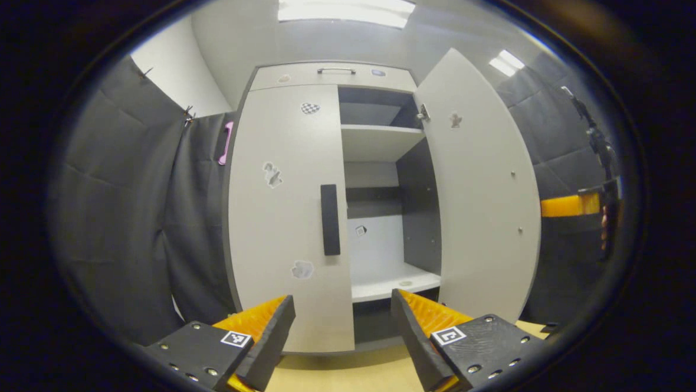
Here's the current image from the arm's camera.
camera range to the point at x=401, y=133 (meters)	0.491
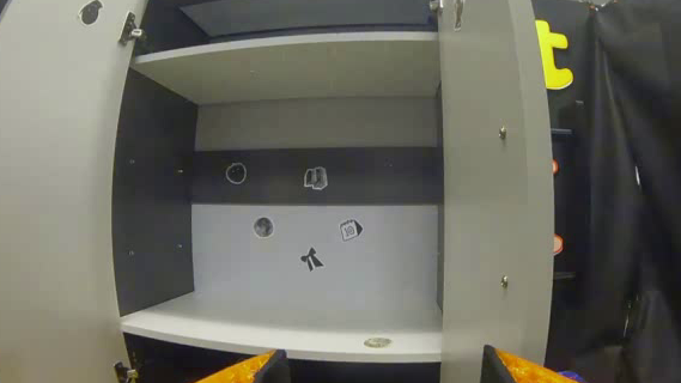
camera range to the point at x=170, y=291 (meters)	0.248
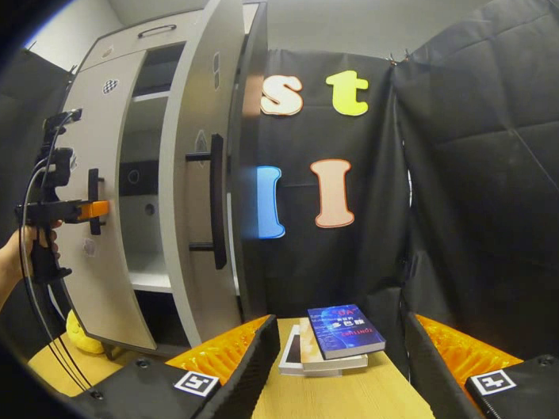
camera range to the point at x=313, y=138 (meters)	0.392
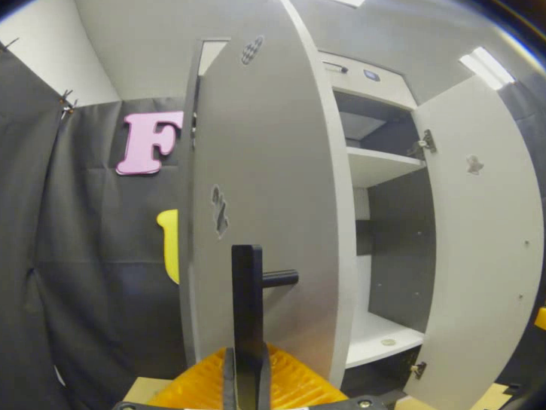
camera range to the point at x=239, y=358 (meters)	0.107
